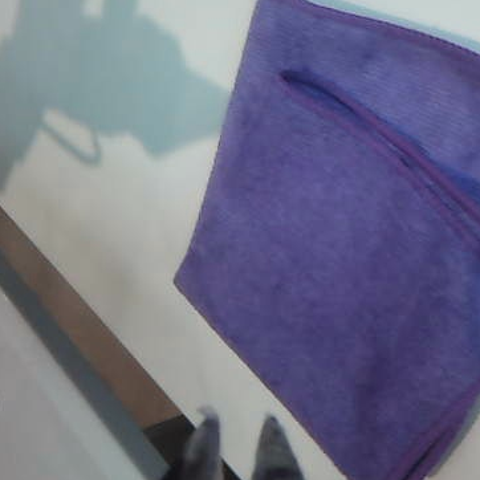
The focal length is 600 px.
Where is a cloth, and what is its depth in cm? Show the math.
Position in the image: (378, 269)
Endpoints: (322, 447), (442, 39)
Apparent span = sqrt((442 - 322)**2 + (447 - 39)**2) = 425 px
Real span ~ 17.2 cm
Distance = focal length * real span / apparent span = 600 * 17.2 / 425 = 24.3 cm
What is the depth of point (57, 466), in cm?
42.9
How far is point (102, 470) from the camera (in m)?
0.40
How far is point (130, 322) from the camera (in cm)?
36.5
